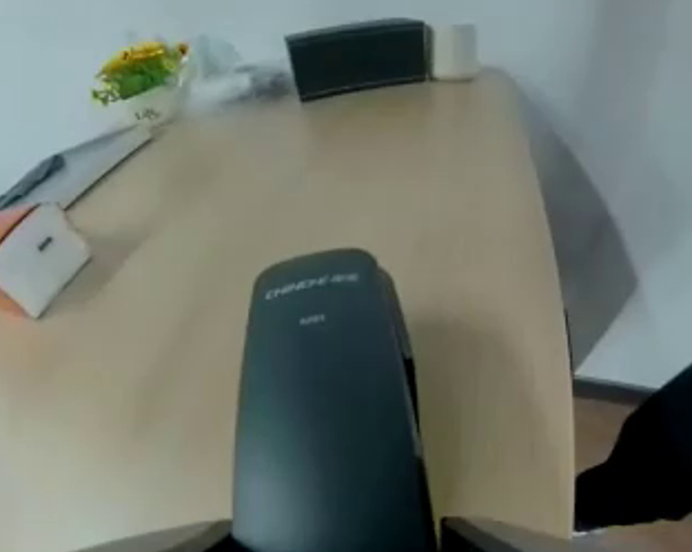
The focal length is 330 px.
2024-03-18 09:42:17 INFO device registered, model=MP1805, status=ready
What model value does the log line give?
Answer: The log line gives the model as MP1805.
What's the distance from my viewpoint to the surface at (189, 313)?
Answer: 20.1 centimetres, roughly.
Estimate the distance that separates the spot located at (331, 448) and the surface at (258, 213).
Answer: About 22.9 centimetres.
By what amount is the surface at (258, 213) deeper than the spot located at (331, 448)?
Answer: by 19.3 centimetres
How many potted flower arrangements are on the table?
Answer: There is one potted flower arrangement on the table.
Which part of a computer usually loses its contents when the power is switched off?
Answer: The RAM
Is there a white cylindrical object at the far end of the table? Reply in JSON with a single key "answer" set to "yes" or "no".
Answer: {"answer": "yes"}
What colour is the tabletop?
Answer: Light tan
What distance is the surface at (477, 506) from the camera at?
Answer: About 10.8 centimetres.
